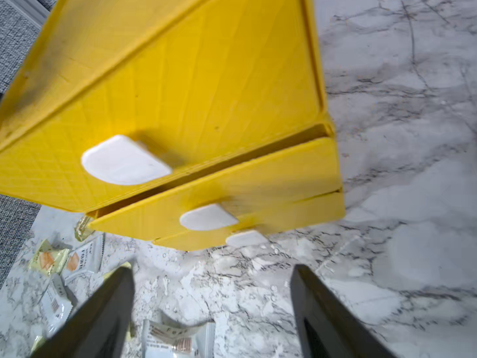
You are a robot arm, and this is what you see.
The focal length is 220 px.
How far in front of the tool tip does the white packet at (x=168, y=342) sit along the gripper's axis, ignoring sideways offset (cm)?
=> 6.2
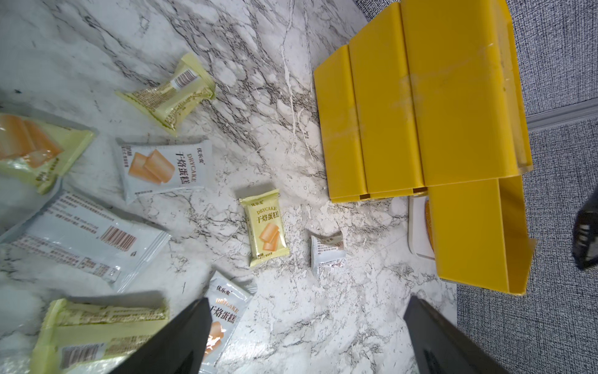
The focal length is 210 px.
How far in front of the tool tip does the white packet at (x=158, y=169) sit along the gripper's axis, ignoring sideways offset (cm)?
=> 11.6
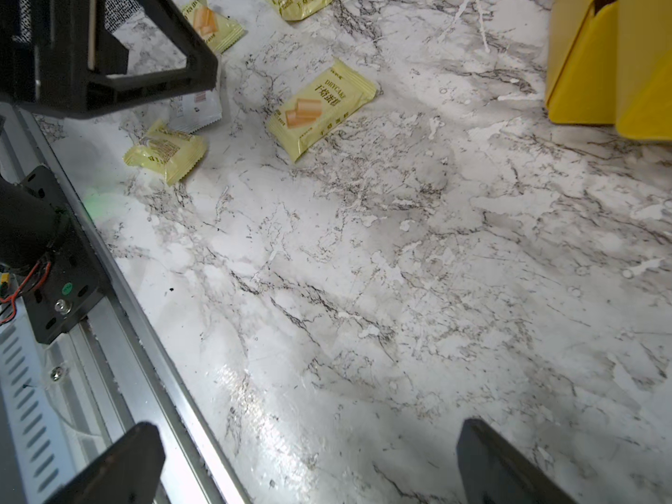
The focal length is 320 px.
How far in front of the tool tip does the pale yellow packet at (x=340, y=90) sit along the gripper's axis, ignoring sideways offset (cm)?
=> 23.5
